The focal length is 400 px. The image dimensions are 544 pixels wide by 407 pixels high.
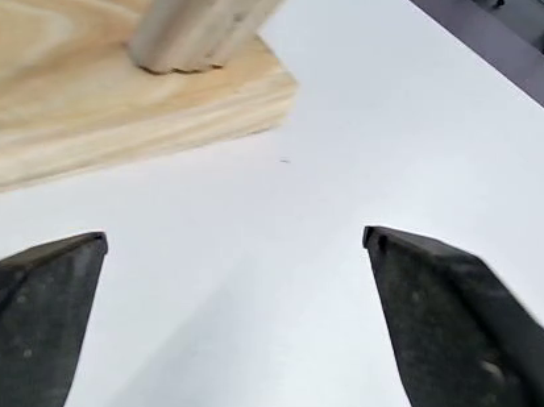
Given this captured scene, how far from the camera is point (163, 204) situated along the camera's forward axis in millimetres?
148

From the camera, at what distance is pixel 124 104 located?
0.142 meters

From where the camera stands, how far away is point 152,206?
145 millimetres

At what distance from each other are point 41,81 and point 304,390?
0.136 m

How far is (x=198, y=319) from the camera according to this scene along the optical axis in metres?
0.128

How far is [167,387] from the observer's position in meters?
0.113

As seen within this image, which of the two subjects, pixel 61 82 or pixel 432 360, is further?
pixel 61 82

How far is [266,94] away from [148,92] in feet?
0.187

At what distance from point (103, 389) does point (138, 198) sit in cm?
6.5

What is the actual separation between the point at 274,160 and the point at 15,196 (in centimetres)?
10.6

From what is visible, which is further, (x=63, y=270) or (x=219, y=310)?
(x=219, y=310)

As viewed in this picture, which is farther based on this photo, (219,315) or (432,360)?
(219,315)

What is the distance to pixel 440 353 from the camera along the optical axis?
71 mm

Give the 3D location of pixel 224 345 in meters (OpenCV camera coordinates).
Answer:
(-0.015, 0.045, 0.126)

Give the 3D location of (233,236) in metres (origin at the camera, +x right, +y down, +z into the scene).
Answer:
(-0.015, 0.013, 0.152)

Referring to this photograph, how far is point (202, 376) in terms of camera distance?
11.9 cm

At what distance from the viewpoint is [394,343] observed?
0.090 meters

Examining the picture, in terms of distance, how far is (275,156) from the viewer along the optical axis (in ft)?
0.618

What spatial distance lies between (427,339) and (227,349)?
0.069 meters

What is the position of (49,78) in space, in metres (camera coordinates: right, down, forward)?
(-0.077, -0.044, 0.134)
